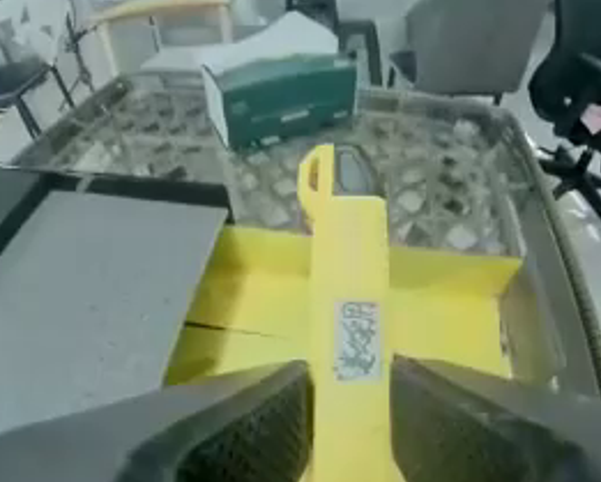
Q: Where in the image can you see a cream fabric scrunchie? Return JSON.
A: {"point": null}
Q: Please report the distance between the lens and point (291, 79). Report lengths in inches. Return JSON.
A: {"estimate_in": 13.2}
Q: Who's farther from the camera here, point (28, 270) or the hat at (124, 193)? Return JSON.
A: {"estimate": null}
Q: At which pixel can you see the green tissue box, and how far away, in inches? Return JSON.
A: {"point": [284, 98], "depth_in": 13.7}
